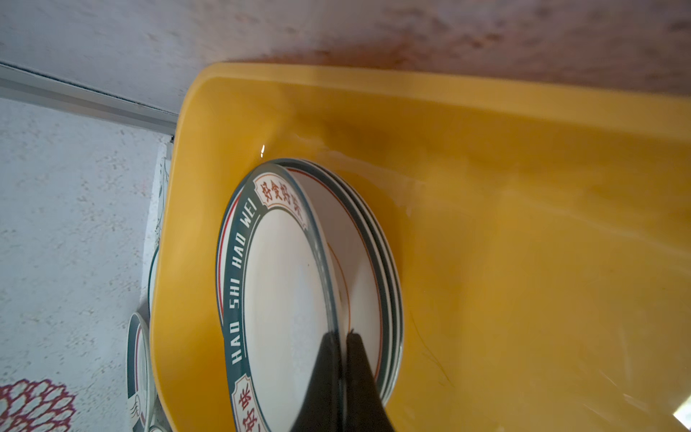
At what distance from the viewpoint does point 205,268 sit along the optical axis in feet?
0.711

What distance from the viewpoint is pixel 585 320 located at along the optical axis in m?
0.101

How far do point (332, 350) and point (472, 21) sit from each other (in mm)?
103

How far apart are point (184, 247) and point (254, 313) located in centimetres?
8.4

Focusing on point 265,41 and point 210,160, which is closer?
point 265,41

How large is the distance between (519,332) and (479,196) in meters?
0.063

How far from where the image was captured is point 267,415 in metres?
0.159

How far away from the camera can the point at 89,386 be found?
1.359 feet

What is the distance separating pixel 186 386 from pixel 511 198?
27.0 cm

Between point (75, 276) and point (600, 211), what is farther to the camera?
point (75, 276)

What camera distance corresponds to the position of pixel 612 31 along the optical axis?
0.061 m

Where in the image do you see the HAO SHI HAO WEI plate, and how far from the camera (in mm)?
(284, 298), 161 mm

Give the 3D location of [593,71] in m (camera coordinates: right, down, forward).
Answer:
(0.079, -0.041, 0.076)

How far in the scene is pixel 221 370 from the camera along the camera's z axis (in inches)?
8.52

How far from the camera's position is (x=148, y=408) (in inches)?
15.14

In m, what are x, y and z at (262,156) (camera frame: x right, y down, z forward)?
(-0.071, -0.045, 0.214)

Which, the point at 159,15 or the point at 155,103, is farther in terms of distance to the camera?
the point at 155,103

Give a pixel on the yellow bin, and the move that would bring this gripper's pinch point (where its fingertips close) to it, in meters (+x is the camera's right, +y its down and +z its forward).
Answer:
(523, 243), offset (0.085, -0.036, 0.018)

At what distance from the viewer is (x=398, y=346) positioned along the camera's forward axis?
0.118 meters
